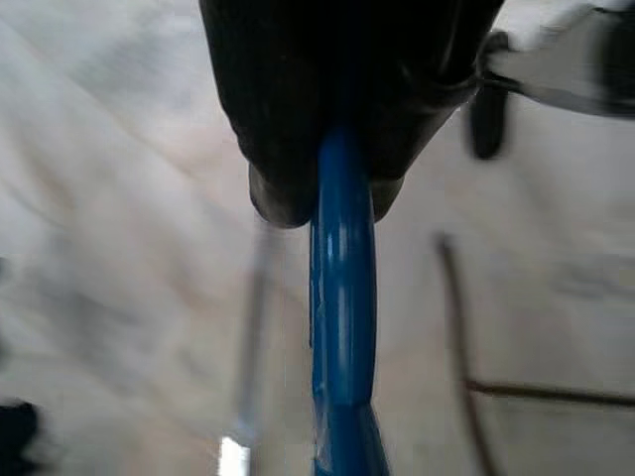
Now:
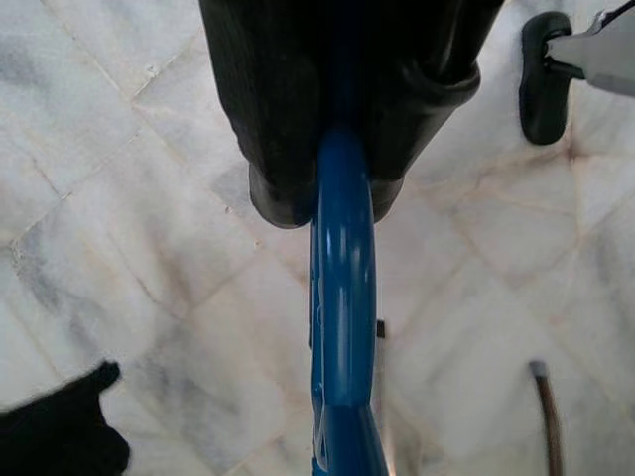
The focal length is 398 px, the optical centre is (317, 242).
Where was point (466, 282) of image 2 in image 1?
hidden
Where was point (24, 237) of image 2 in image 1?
out of view
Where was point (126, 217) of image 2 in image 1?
out of view
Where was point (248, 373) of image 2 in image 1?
[139, 277]
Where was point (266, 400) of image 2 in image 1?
[162, 305]
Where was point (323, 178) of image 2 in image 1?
on the gripper
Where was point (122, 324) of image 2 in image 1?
out of view
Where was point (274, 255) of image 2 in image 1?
[150, 143]
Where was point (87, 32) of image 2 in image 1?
out of view
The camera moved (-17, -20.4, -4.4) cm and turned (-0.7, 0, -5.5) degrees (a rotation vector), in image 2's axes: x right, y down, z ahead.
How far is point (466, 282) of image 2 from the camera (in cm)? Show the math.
In image 1: hidden, so can't triangulate
Estimated depth ≈ 64.6 cm
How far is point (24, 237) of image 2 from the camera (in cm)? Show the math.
In image 1: out of view, so can't triangulate
Estimated depth ≈ 65.0 cm
